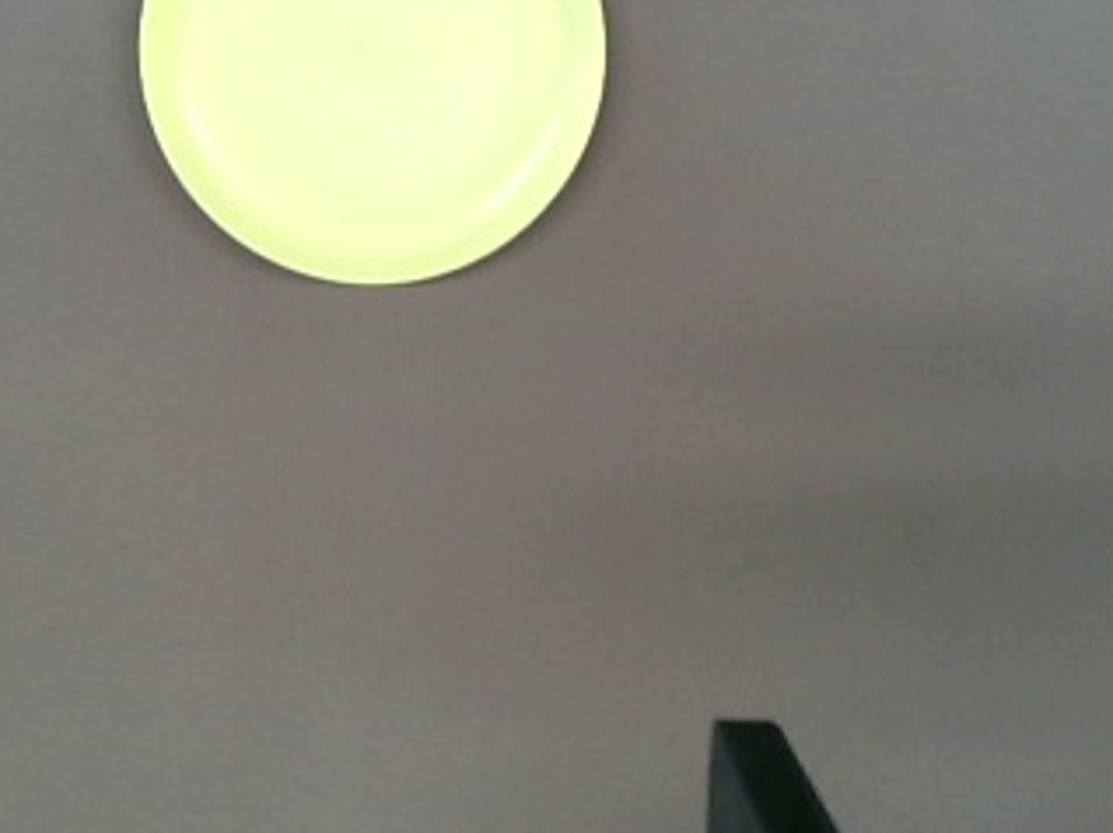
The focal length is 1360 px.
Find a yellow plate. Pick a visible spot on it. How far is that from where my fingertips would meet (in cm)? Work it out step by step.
Where the fingertips would meet: pixel (325, 754), depth ≈ 16.4 cm
Yellow plate: pixel (372, 8), depth ≈ 54.4 cm
Forward = object depth - fingertip depth = 54.4 - 16.4 = 38.0 cm
Right of the fingertips ≈ -0.6 cm
Down from the fingertips ≈ -16.1 cm
Straight-line distance = √(forward² + right² + down²) = √(38.0² + (-0.6)² + (-16.1)²) = 41.3 cm
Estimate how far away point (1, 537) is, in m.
0.588
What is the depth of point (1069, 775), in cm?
59.1
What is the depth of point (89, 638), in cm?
59.3
